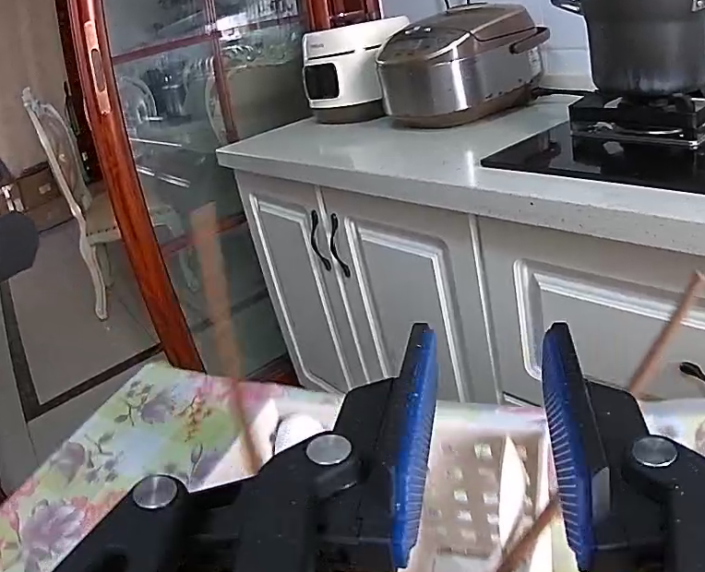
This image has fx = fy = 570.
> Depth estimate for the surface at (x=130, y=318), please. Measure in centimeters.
255.9
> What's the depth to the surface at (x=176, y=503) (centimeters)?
7.6
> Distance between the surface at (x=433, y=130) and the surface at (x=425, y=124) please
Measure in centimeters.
3.7
